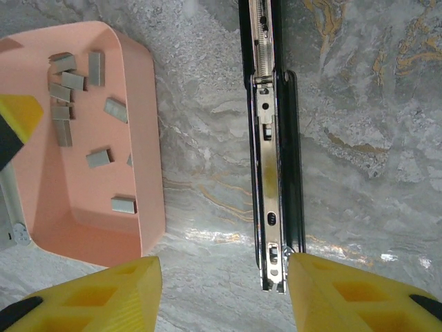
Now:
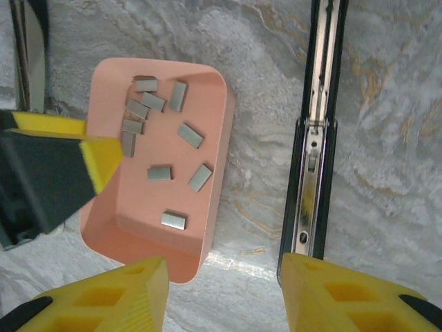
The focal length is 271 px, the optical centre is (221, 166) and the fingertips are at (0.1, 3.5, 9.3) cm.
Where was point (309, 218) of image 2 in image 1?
[275, 195]
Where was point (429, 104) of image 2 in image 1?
[404, 29]
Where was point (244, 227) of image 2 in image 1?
[214, 214]
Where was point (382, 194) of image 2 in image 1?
[361, 153]
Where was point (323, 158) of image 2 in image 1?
[278, 121]
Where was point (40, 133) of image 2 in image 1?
out of view
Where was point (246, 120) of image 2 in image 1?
[194, 91]
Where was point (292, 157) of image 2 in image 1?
[248, 125]
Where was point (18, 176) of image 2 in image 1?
out of view
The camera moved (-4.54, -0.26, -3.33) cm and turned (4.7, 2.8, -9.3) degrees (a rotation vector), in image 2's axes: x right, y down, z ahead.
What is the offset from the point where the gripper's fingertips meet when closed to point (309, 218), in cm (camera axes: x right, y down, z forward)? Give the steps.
Same point in image 1: (275, 195)
Lens distortion: small
Without the rotation = (275, 195) rotated by (-4.7, -2.8, 9.3) degrees = (255, 225)
Disparity in x = 255 - 309 = -54 px
Pixels from centre = 255 - 221 = 34 px
Depth = (focal length × move right - pixels from centre × move ahead) / disparity = (271 × (-4.54) - 34 × (-3.33)) / (-54) = (-1230.34 - (-113.22)) / (-54) = -1117.12 / (-54) = 20.7 cm
Right of the camera = (x - centre x) × depth / focal length = (309 - 221) × 20.7 / 271 = 6.7 cm
Down from the camera = (y - centre y) × depth / focal length = (218 - 166) × 20.7 / 271 = 4.0 cm
Offset = (right, down, depth) - fingertips = (6.7, 4.0, 20.7) - (0.1, 3.5, 9.3) = (6.6, 0.5, 11.4) cm
Is that point where the fingertips would close? no
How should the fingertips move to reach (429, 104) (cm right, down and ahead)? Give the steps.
Same point in image 1: (404, 29)
Lens distortion: small
Without the rotation = (404, 29) rotated by (-4.7, -2.8, 9.3) degrees = (396, 87)
Disparity in x = 396 - 429 = -33 px
Pixels from centre = 396 - 221 = 175 px
Depth = (focal length × move right - pixels from centre × move ahead) / disparity = (271 × (-4.54) - 175 × (-3.33)) / (-33) = (-1230.34 - (-582.75)) / (-33) = -647.59 / (-33) = 19.6 cm
Right of the camera ≈ 15.2 cm
Down from the camera ≈ -4.5 cm
Offset = (right, down, depth) - fingertips = (15.2, -4.5, 19.6) - (0.1, 3.5, 9.3) = (15.1, -8.0, 10.3) cm
Is that point where the fingertips would close? no
